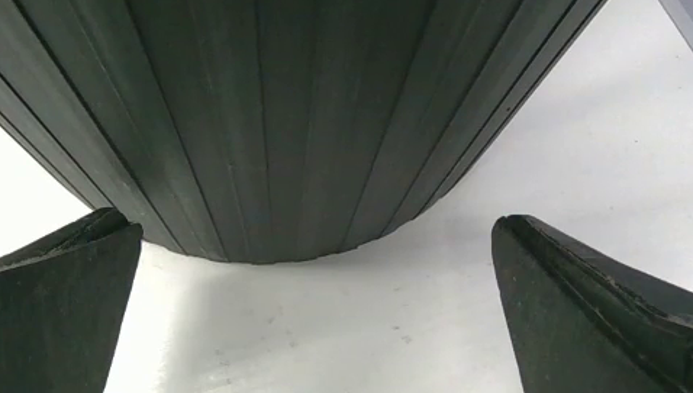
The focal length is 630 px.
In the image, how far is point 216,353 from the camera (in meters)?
0.191

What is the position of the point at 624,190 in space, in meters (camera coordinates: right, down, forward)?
(0.100, -0.002, 0.229)

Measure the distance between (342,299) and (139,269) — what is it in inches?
2.58

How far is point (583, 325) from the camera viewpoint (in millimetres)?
102

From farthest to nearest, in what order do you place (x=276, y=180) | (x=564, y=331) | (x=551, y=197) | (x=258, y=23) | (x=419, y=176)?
(x=551, y=197), (x=419, y=176), (x=276, y=180), (x=564, y=331), (x=258, y=23)

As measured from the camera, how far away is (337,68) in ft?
0.319

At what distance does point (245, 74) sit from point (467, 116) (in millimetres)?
54

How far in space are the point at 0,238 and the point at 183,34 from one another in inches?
5.88

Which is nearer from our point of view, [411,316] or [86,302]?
[86,302]

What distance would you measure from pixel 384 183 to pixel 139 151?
6.0 centimetres

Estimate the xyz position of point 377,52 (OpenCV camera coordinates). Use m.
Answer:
(0.005, -0.022, 0.095)

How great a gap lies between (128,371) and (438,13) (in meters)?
0.147

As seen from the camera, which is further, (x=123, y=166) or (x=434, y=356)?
(x=434, y=356)

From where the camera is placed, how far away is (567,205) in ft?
0.735

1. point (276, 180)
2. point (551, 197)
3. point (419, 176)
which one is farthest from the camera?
point (551, 197)

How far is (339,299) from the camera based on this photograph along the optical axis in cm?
20.2

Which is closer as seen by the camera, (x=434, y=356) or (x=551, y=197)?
(x=434, y=356)

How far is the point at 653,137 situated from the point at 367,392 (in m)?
0.145

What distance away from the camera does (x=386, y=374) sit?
0.635 feet

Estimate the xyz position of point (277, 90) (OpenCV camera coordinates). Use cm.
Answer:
(-1.1, -1.7, 10.1)

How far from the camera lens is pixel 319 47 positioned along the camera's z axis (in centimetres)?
9.1

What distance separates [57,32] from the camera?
0.273 ft

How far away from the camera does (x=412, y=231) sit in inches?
8.43
